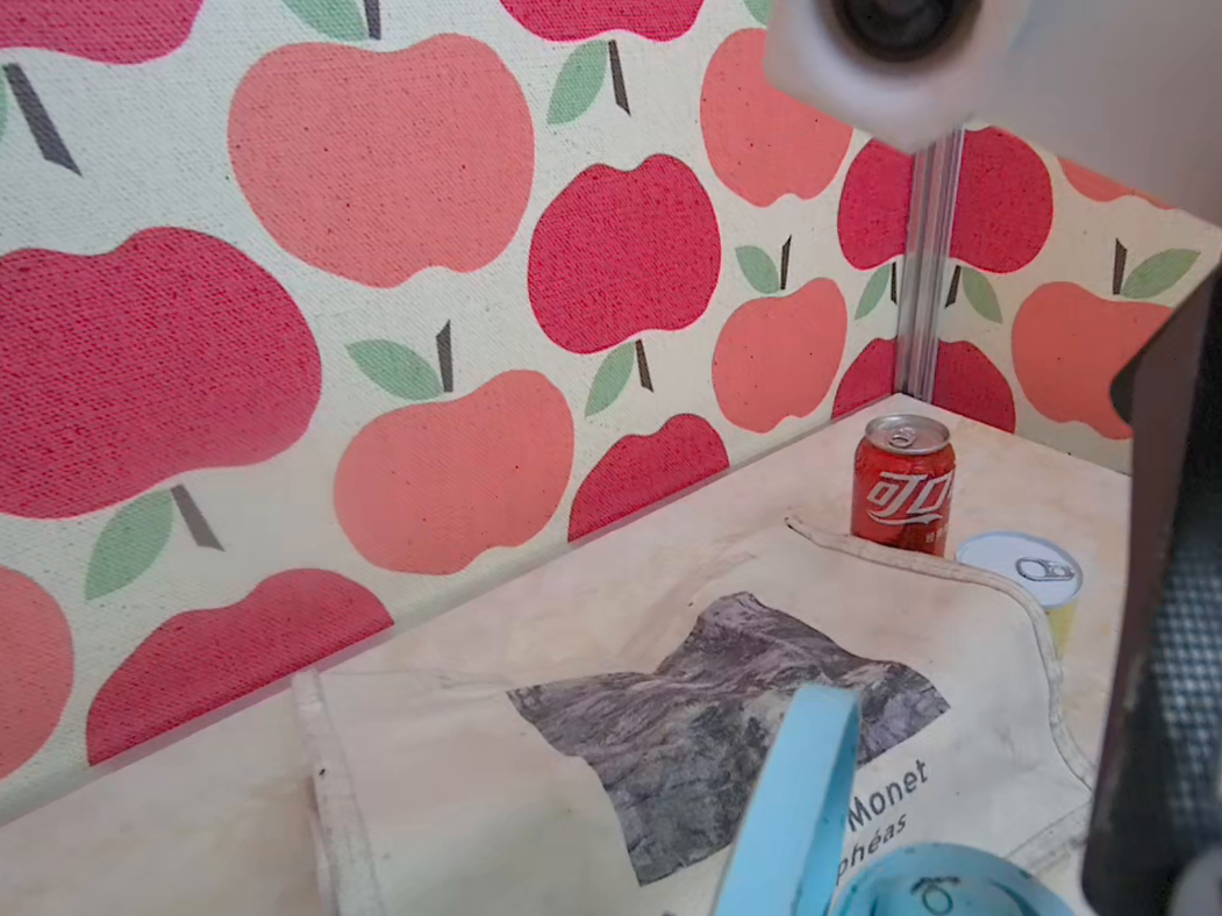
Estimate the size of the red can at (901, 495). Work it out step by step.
True size ~ 8.2 cm
Endpoints: (895, 545), (911, 414)
Size in the image = sqrt((911 - 895)**2 + (545 - 414)**2) = 132 px
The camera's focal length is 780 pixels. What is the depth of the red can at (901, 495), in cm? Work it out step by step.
Depth = focal length * true size / size in the image = 780 * 8.2 / 132 = 48.5 cm
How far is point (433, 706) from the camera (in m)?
0.39
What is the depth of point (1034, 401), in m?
0.82
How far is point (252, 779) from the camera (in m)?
0.43
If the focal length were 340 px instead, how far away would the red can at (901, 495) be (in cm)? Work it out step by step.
Depth = focal length * true size / size in the image = 340 * 8.2 / 132 = 21.1 cm
